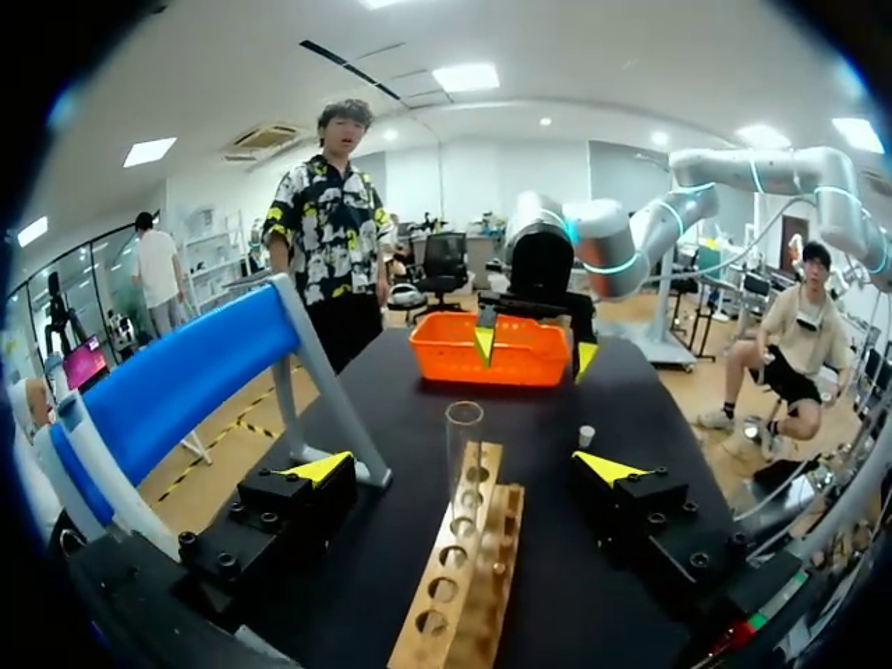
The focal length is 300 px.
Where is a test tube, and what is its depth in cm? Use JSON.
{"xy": [463, 414], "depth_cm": 16.3}
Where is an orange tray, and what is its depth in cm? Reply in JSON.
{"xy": [531, 354], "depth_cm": 50.1}
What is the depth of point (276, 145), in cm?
287.8
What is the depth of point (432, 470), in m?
0.37
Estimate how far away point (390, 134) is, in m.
3.63
